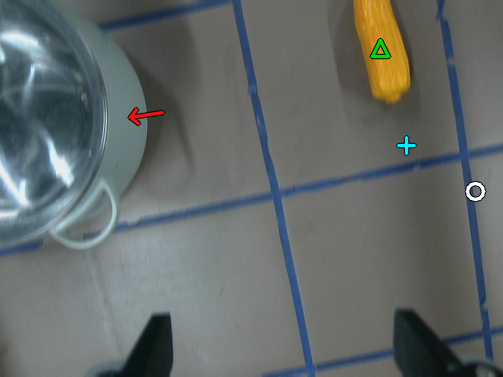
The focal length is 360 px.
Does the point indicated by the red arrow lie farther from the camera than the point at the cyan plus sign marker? Nope
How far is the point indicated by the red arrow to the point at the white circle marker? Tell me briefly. That's roughly 41.4 centimetres.
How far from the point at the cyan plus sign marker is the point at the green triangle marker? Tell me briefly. Estimated: 12.2 centimetres.
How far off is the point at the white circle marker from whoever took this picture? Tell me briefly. Roughly 45.2 centimetres from the viewpoint.
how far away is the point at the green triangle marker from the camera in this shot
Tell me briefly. About 39.4 centimetres from the camera.
